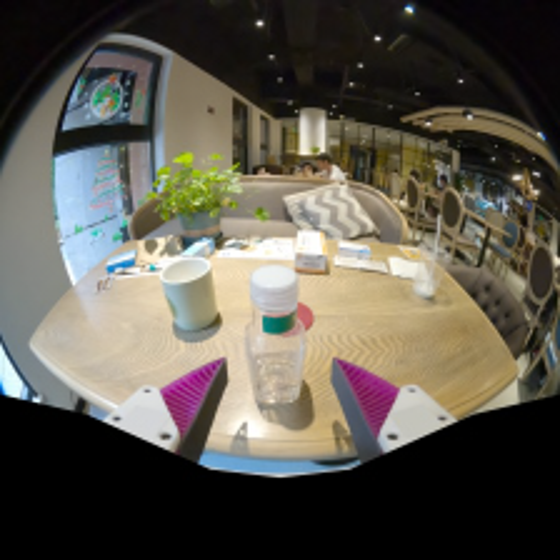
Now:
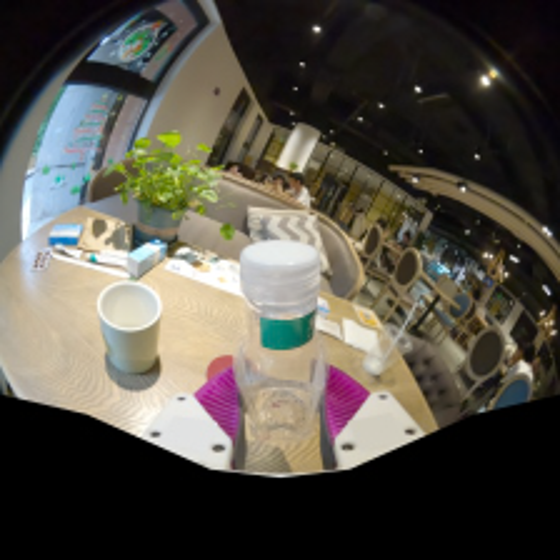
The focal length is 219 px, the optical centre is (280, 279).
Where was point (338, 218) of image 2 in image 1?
[377, 184]
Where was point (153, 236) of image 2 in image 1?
[200, 236]
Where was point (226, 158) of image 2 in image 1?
[250, 165]
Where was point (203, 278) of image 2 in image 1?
[252, 255]
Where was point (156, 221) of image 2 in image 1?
[198, 223]
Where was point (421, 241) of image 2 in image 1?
[459, 181]
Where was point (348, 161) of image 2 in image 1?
[363, 127]
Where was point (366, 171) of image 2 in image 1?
[383, 131]
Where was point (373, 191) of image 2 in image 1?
[398, 147]
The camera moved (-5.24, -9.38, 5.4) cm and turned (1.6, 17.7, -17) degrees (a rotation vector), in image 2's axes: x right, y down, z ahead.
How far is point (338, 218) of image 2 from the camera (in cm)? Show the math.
Same point in image 1: (377, 184)
Lens distortion: too large to triangulate
Estimated depth ≈ 619.8 cm
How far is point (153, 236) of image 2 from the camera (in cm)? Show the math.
Same point in image 1: (200, 236)
Lens distortion: too large to triangulate
Estimated depth ≈ 46.8 cm
